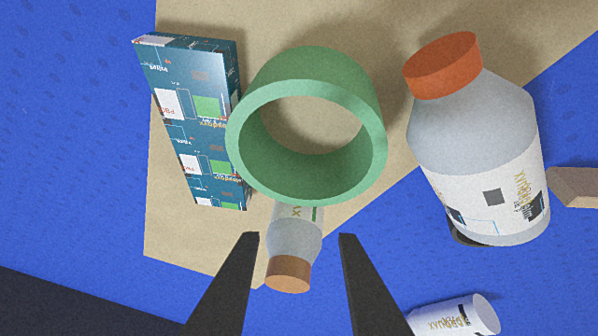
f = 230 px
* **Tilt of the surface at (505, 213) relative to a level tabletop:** 1 deg
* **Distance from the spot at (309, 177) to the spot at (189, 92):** 98 mm
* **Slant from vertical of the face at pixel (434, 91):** 63 deg
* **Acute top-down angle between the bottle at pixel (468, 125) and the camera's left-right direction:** 52 deg
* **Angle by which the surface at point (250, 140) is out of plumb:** 0 deg
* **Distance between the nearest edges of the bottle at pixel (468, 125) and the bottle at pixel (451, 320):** 232 mm
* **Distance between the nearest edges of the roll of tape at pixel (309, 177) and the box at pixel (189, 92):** 4 mm
